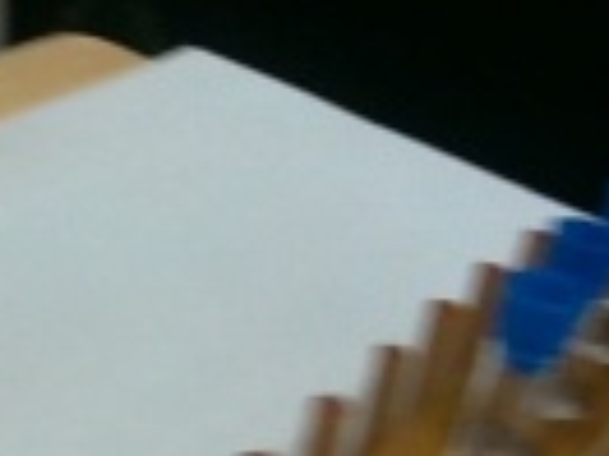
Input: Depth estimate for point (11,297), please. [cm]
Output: 38.4
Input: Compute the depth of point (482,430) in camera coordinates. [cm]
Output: 23.6
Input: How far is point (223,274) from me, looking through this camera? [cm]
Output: 42.7
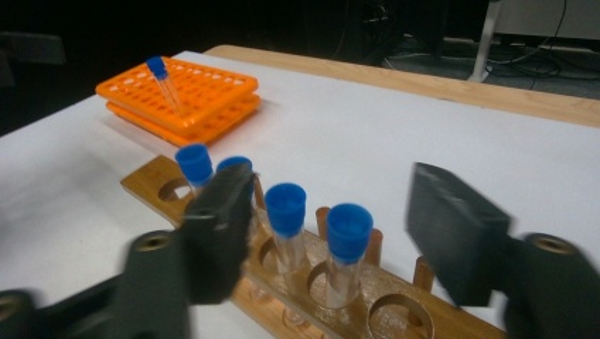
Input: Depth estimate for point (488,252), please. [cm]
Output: 6.5
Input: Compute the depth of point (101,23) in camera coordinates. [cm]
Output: 107.0
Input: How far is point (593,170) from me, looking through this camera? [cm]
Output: 26.5
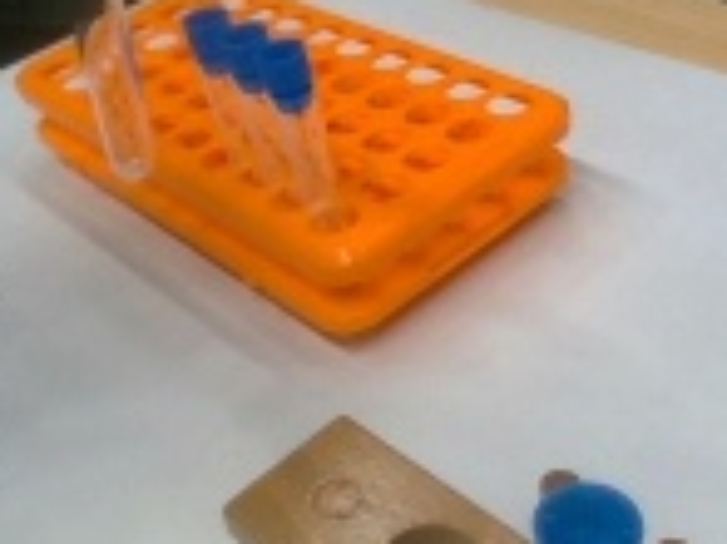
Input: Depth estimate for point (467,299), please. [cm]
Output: 39.6
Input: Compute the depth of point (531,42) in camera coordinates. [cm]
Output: 54.4
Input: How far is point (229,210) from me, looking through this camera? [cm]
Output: 39.1
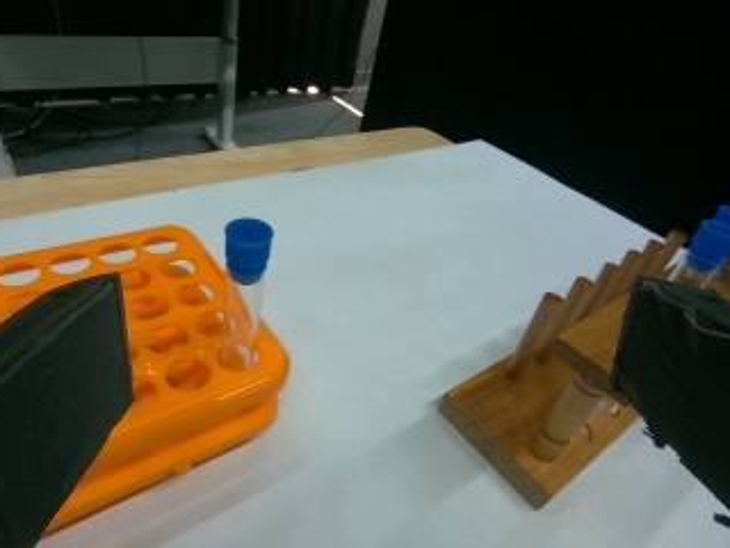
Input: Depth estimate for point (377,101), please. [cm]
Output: 157.4
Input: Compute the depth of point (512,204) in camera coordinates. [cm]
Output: 50.4
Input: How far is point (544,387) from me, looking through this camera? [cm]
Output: 28.4
